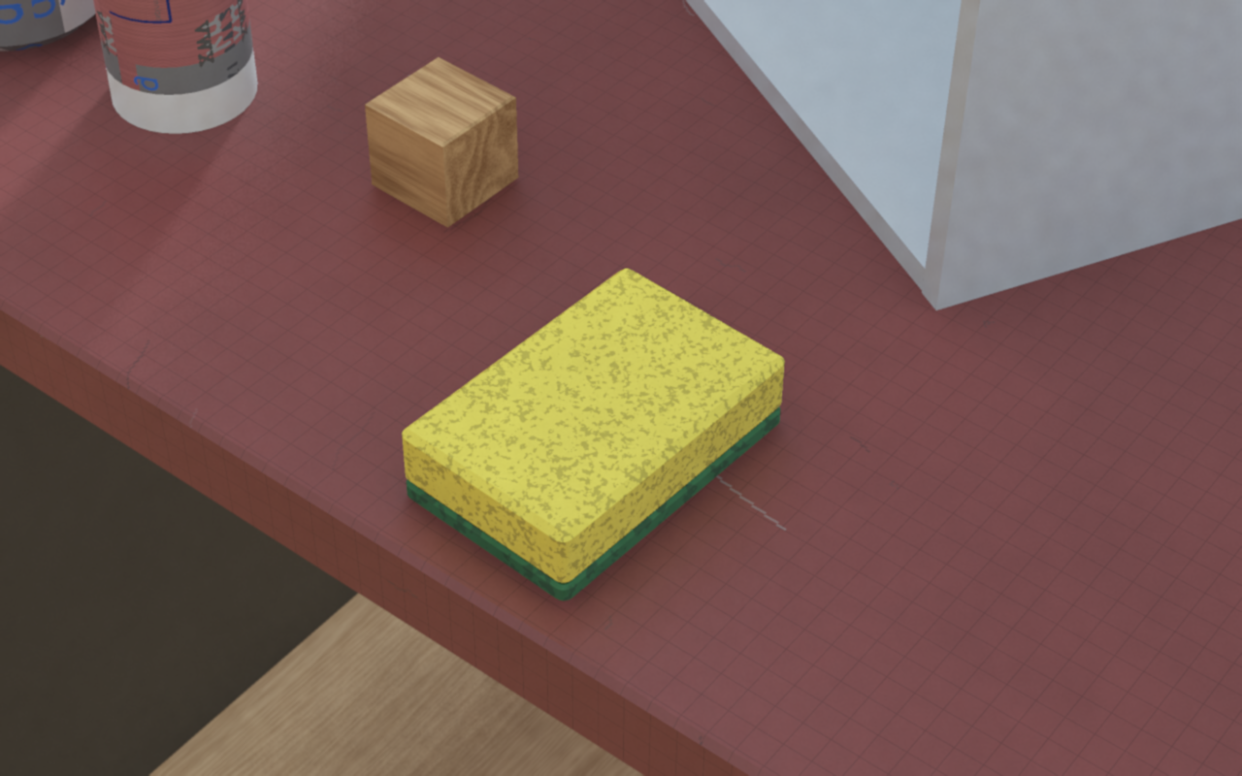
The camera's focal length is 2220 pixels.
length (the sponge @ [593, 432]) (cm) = 9
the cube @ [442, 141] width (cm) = 5
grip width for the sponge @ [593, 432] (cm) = 6
